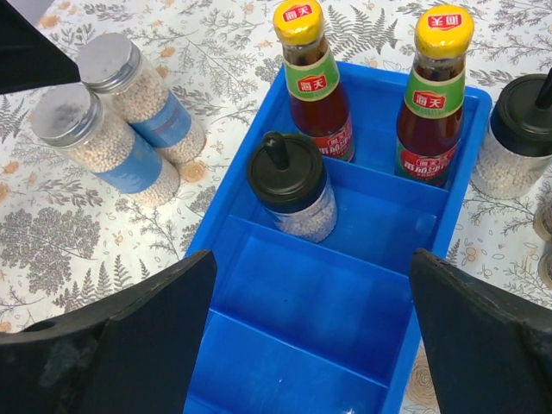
Does the black cap near (538,114) lie left or right of the jaws? right
Determine the left-right offset of the silver-lidded jar near (78,127) from the fingertips. Answer in centimeters. Just the number. Count right as positive. -19.2
How far does the arm still need to advance before the fingertips are even with the silver-lidded jar near (78,127), in centimeters? Just the number. 16.7
What is the remaining forward travel for the fingers to reach the black cap near (538,114), in centimeters? Just the number. 15.1
